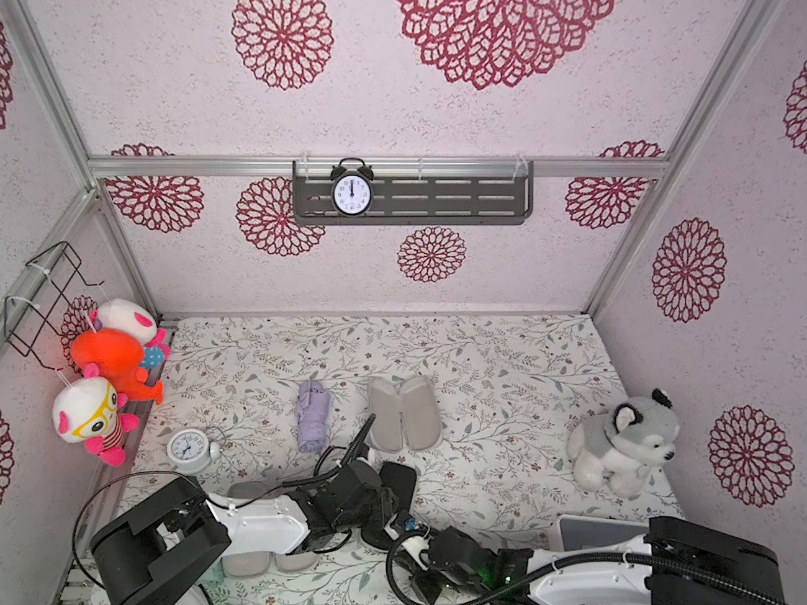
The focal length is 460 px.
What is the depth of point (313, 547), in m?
0.655
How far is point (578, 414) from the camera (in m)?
1.045
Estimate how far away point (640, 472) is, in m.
0.861
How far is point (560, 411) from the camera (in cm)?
105.2
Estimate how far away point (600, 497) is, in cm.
92.2
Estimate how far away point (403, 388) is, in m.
1.077
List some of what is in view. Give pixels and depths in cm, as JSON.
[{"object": "white alarm clock", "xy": [189, 450], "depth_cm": 94.6}, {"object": "husky plush toy", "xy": [613, 452], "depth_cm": 86.0}]
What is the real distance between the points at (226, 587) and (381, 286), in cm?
78.3
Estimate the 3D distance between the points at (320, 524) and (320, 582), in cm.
23.9
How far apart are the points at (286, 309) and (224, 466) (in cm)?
48.6
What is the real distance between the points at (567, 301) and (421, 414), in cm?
55.8
